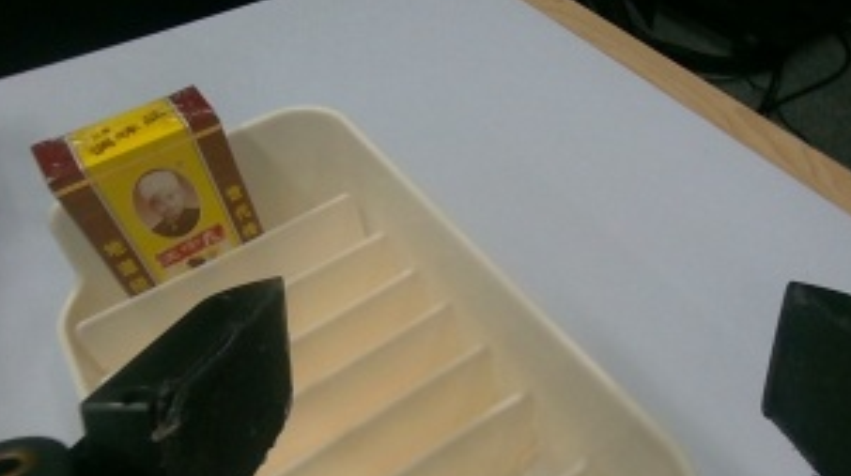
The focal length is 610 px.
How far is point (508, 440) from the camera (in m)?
0.23
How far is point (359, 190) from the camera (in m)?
0.27
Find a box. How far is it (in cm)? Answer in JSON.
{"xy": [142, 173], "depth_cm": 21.3}
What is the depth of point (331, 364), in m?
0.24
